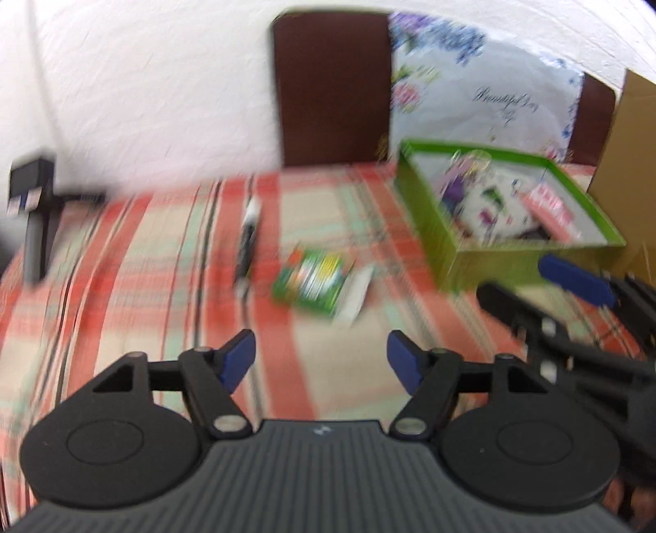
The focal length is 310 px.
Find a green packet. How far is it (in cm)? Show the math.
Location: (317, 280)
Edge pixels: (282, 268), (364, 297)
Size in the image = √((364 - 282)² + (297 - 268)²) = 87 px
True size ≈ 7.7 cm
Depth = focal length × true size / size in the image = 310 × 7.7 / 87 = 27.4 cm
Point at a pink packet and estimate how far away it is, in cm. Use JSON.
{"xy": [540, 200], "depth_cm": 28.0}
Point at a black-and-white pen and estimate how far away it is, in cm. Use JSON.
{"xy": [249, 226], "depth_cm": 33.5}
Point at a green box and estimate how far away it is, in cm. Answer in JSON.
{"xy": [458, 265], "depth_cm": 24.2}
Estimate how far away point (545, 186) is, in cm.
28.0
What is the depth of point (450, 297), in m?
0.270
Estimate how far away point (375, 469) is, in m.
0.047
